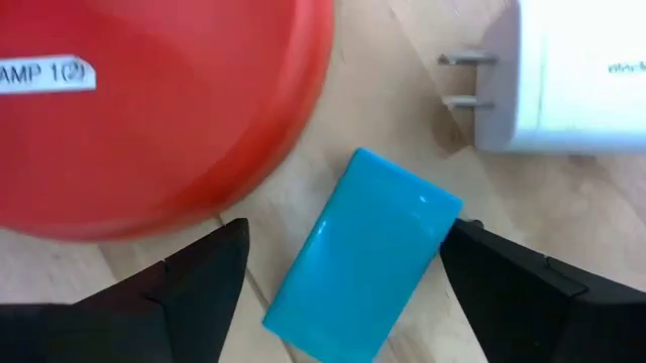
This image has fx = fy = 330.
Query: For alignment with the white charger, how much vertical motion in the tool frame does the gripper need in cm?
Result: 4.5 centimetres up
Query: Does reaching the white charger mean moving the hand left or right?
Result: right
